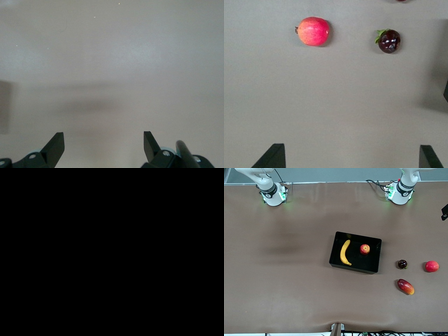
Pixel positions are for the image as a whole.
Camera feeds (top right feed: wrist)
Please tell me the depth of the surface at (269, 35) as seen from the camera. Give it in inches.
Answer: 26.1 in
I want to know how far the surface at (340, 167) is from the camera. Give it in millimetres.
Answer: 708 mm
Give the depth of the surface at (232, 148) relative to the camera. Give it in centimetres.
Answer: 76.3 cm
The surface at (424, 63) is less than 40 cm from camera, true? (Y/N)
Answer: N
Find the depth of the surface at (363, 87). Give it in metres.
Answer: 0.643 m
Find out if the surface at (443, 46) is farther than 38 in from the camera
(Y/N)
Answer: N
